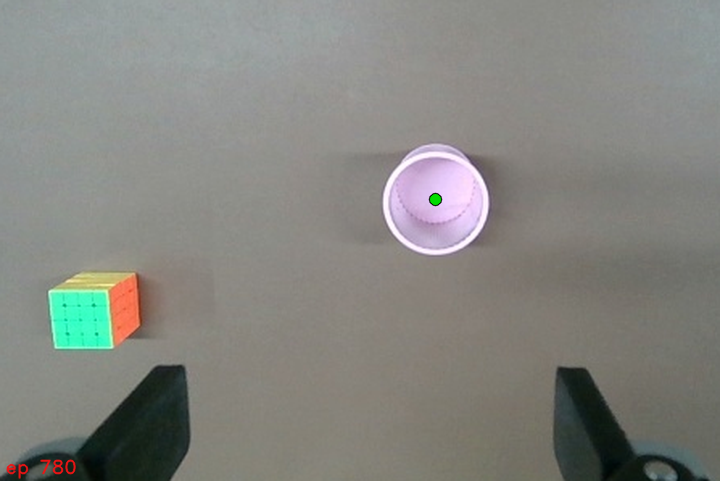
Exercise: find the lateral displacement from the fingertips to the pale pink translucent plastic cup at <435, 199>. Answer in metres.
right by 0.034 m
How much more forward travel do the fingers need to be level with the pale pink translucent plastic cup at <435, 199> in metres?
about 0.446 m
